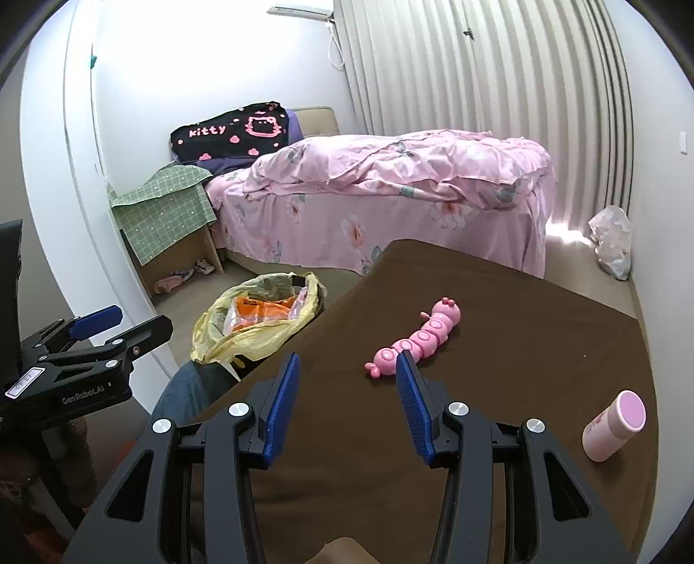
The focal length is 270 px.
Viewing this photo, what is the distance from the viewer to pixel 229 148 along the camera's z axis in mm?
1654

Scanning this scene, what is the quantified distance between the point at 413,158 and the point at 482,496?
70.5 centimetres

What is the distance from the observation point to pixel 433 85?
1.765 meters

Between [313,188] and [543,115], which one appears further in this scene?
[543,115]

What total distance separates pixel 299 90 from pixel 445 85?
1.346 meters

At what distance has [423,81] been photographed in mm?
1799

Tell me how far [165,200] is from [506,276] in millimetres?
1710

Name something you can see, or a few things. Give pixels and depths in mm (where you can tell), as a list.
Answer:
- pink caterpillar toy [417,343]: 288 mm
- pink-and-white bottle [614,427]

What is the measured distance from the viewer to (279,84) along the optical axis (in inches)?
72.90

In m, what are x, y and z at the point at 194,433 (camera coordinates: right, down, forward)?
(-0.050, 0.046, 0.068)

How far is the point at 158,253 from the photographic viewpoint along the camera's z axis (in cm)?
136.1

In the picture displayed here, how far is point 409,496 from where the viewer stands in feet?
0.559

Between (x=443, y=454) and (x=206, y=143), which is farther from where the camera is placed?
(x=206, y=143)

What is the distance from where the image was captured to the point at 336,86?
2.250 m

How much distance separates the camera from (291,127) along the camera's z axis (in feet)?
6.389

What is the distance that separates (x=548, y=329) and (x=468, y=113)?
222.7cm

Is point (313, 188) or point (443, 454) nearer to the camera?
point (443, 454)

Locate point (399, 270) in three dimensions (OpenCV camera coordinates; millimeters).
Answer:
(87, -37, 452)
